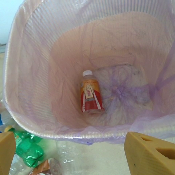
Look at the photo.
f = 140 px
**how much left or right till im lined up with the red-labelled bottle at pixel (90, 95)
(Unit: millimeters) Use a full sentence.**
Measured sideways from the fingers, the position of the red-labelled bottle at pixel (90, 95) is 56 millimeters right.

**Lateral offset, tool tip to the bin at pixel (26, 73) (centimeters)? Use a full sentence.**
The side-to-side move that centers the gripper on the bin at pixel (26, 73) is 7.1 centimeters left.

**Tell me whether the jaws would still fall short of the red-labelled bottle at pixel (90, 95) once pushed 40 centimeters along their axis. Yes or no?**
no

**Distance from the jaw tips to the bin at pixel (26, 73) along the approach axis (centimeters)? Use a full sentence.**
Moving straight along its axis, the tool tip reaches the level of the bin at pixel (26, 73) after 14.5 centimeters.

